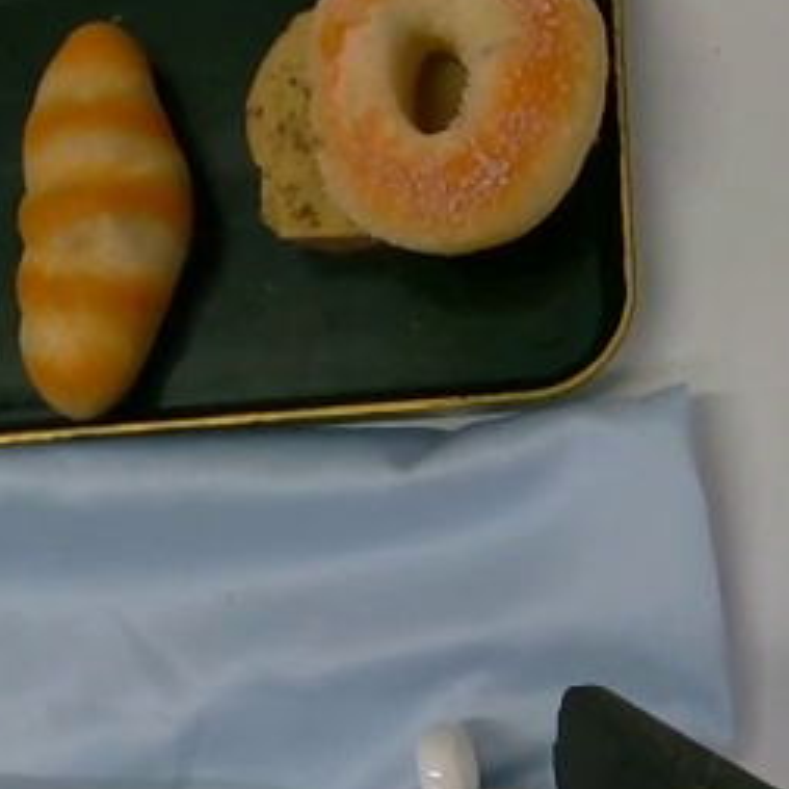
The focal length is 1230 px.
If I'm looking into the lens and want the orange croissant moved next to the doughnut, do I move it to my right or left?
A. right
B. left
B.
Counting sideways only, which of the orange croissant or the doughnut sits farther from the left side of the frame?
A. the orange croissant
B. the doughnut
B.
